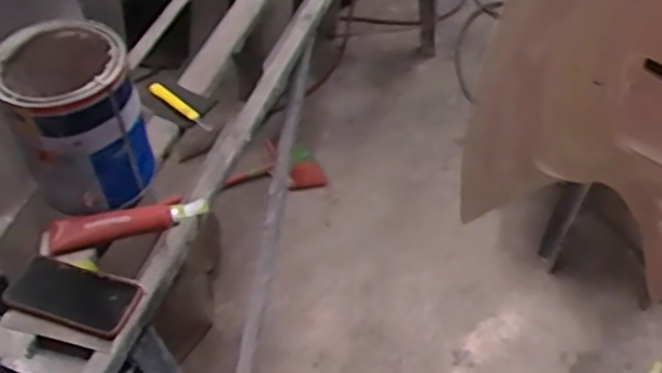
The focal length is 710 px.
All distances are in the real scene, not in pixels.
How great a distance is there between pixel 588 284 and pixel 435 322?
16.90 inches

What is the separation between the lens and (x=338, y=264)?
2.017 meters

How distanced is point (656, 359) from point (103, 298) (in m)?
1.380

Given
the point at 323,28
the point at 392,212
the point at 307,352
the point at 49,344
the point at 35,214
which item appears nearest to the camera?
the point at 49,344

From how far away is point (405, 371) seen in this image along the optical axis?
1.746m

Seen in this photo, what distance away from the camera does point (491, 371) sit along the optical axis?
1.718m

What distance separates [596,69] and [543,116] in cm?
5.4

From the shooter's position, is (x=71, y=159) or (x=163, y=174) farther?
(x=163, y=174)

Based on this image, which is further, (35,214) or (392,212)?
(392,212)

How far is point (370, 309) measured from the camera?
187.5 centimetres

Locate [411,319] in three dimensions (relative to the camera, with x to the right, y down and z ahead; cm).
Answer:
(20.9, 34.5, 184.8)

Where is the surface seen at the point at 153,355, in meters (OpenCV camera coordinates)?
(-0.233, 0.222, 0.934)

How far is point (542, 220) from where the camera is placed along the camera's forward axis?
1937 millimetres

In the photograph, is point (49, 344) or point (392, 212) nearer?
point (49, 344)

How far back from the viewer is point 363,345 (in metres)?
1.802

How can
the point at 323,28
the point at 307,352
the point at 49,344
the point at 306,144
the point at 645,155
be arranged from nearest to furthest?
the point at 645,155 → the point at 49,344 → the point at 307,352 → the point at 306,144 → the point at 323,28

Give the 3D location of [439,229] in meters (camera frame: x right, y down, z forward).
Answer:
(0.310, 0.123, 2.027)

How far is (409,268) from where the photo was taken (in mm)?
1973

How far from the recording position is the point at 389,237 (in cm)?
207.6

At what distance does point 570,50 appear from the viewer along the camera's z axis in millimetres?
467

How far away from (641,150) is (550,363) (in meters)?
1.251

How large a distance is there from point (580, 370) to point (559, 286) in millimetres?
266

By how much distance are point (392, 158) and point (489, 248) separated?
1.363ft
